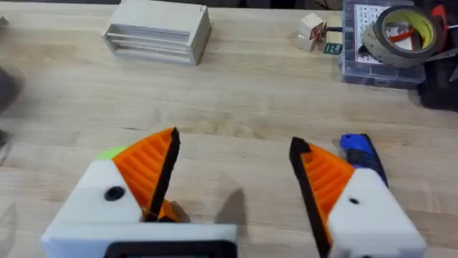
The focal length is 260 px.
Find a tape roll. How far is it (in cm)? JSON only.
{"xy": [401, 57], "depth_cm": 41.7}
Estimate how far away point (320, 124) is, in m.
0.442
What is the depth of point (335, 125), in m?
0.440
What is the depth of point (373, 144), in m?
0.420
